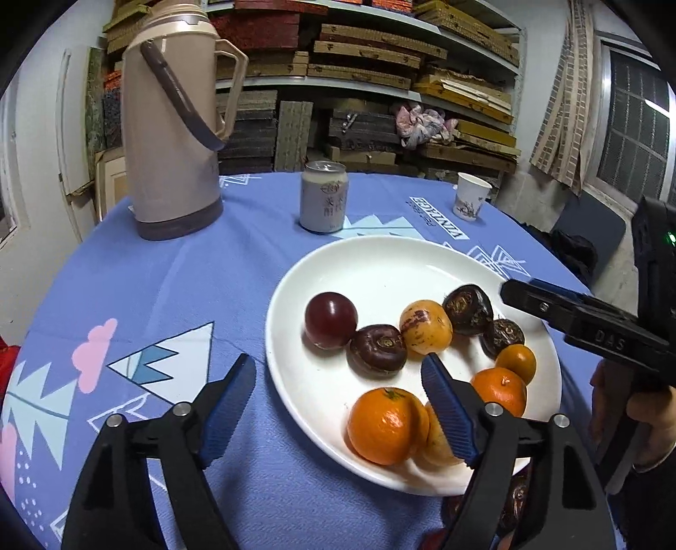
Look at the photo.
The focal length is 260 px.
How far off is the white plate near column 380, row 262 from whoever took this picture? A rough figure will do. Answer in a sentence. The white plate near column 380, row 262 has a depth from the camera of 27 centimetres.
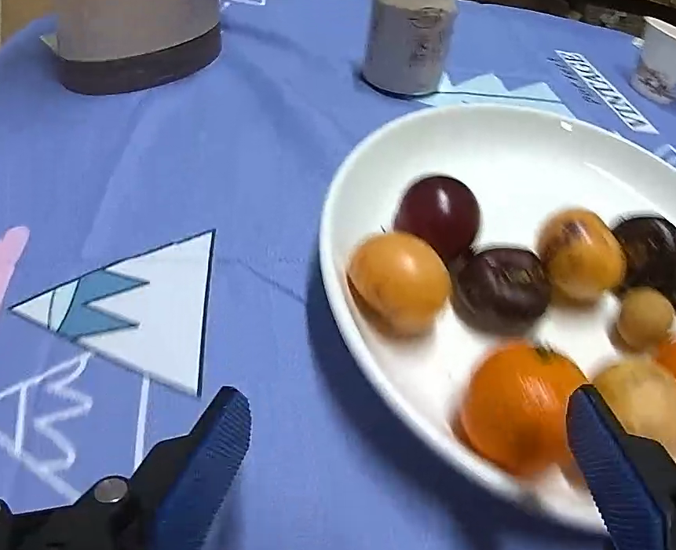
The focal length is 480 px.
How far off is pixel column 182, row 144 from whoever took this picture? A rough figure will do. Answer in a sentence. Pixel column 182, row 144 has a depth from the camera of 29 centimetres.
